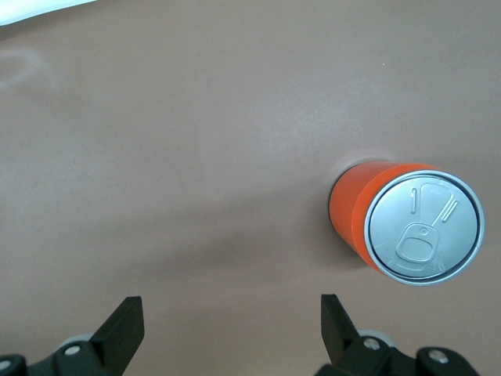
[request] In this image, is the can at pixel [411, 218] less than 56 centimetres from the tips of the fingers?
[1] Yes
[2] No
[reply] [1] Yes
